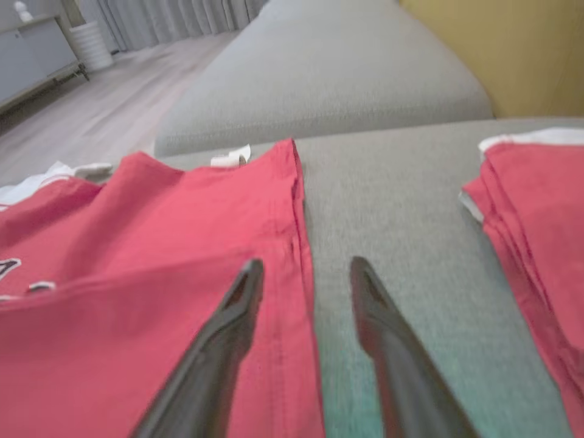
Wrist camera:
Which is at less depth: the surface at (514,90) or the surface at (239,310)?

surface at (239,310)

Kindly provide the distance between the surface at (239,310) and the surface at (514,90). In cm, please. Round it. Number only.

51

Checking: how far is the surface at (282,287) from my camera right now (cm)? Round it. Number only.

15

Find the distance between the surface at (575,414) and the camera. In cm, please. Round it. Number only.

10

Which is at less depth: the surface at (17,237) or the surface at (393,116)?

surface at (17,237)

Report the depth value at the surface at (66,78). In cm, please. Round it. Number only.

273

